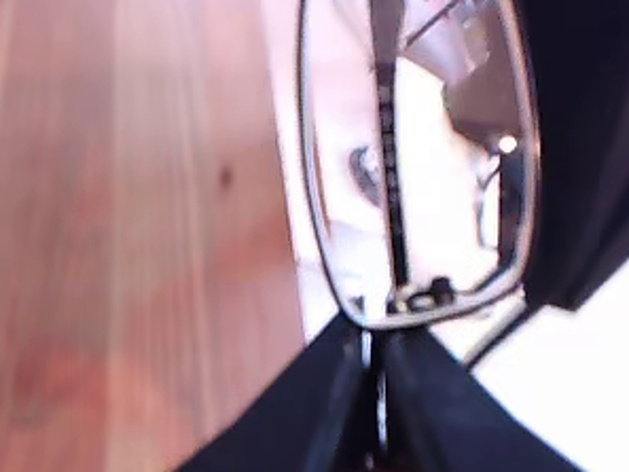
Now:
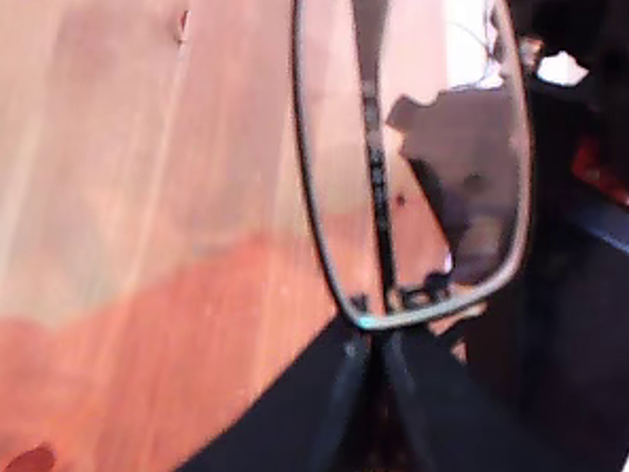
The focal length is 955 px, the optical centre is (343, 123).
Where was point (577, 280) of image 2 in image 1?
moved
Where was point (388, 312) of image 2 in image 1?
moved
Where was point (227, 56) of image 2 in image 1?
[53, 15]
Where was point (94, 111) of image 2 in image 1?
out of view
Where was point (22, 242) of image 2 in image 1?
out of view
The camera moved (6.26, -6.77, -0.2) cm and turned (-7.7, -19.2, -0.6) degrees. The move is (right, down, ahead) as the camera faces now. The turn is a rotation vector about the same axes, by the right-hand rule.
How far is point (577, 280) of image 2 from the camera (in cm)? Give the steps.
Match in image 1: it moved, so can't triangulate
Depth ≈ 16.0 cm
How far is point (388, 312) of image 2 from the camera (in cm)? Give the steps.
Match in image 1: it moved, so can't triangulate
Depth ≈ 11.3 cm
